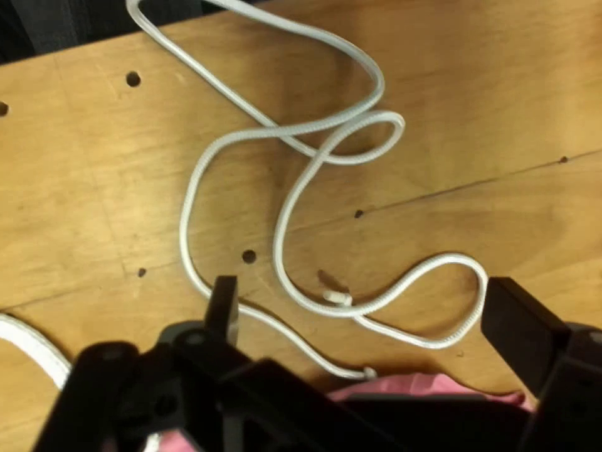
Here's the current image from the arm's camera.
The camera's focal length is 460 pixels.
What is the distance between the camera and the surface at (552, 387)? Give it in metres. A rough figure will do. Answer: roughly 0.09 m
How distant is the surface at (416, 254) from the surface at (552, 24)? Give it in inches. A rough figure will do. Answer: roughly 7 in
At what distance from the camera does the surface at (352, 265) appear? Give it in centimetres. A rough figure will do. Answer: roughly 32 cm
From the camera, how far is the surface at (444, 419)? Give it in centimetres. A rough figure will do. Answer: roughly 9 cm
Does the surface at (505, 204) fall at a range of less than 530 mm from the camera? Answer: yes
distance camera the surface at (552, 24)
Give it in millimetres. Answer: roughly 310 mm
